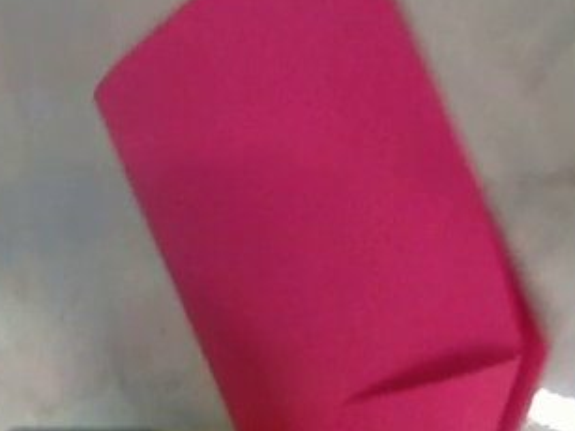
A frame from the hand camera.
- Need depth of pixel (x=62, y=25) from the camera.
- 211 mm
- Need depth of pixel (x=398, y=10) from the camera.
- 134 mm
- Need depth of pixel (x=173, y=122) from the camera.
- 186 mm
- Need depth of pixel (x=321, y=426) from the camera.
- 170 mm
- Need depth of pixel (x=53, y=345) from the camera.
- 259 mm
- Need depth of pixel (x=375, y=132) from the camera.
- 143 mm
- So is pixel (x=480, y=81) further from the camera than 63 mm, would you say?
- Yes
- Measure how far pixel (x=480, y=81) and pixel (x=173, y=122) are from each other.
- 86 mm
